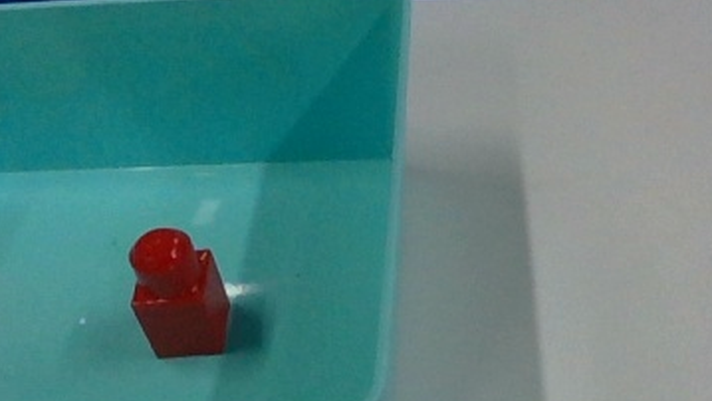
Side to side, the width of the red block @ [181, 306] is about 3.8 cm.
